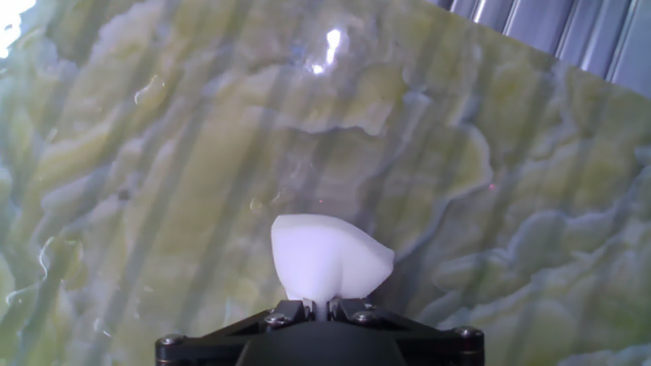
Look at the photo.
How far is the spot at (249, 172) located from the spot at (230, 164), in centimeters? 1.2 centimeters
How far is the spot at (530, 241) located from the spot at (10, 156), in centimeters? 31.2 centimeters
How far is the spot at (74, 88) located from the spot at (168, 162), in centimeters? 6.8 centimeters
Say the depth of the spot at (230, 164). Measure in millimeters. 274 millimeters
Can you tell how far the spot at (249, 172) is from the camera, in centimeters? 27.5 centimeters
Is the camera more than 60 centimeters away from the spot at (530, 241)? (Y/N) N
